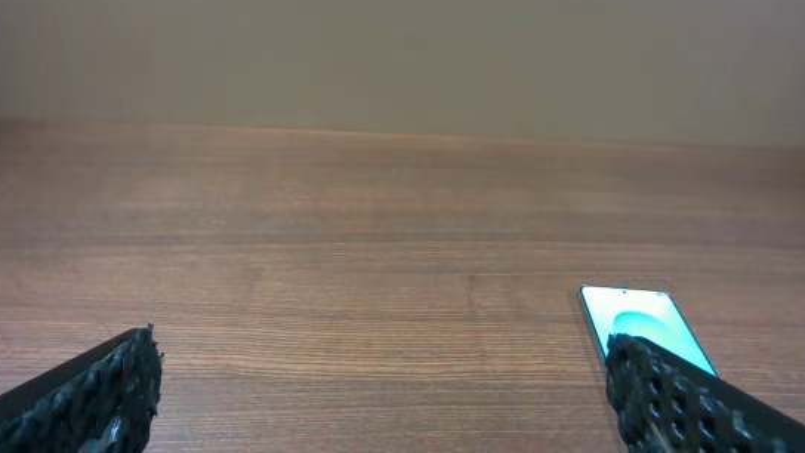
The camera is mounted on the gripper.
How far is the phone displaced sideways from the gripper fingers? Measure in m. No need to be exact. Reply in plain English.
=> That's 0.17m to the right.
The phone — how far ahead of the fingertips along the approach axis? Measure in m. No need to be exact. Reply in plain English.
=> Around 0.20m to go.
